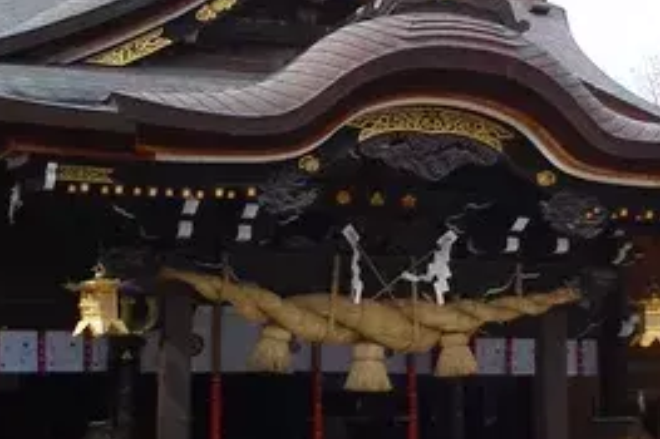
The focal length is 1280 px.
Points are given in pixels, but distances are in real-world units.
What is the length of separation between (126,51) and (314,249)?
3.40 m

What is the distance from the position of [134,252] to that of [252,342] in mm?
2334

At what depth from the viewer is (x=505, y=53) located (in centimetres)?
1030

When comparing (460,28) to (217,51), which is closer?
(460,28)

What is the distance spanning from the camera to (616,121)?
11.0 meters

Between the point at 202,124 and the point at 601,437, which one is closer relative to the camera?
the point at 202,124

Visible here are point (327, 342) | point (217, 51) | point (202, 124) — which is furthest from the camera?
point (217, 51)

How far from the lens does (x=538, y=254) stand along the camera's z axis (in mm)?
12162

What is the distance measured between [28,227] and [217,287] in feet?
7.49

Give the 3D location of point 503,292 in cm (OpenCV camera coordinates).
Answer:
(164, 69, 1203)

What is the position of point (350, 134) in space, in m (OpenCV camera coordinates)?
(0.17, -0.70, 10.53)

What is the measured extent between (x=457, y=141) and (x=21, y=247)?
425 centimetres

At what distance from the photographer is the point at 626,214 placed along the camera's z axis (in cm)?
1161

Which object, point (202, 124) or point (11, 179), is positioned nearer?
point (202, 124)

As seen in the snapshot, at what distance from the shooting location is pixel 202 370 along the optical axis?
13.2 meters

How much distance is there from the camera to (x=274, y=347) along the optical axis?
11.1 metres

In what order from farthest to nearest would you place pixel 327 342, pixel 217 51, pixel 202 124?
pixel 217 51
pixel 327 342
pixel 202 124

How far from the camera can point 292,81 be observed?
403 inches

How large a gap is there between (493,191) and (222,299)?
268 centimetres

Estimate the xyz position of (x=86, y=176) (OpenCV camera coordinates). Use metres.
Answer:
(-1.86, -0.33, 10.04)

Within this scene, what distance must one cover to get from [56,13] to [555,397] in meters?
6.42

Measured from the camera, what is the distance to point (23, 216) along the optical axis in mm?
12099

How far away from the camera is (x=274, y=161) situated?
10.2 m
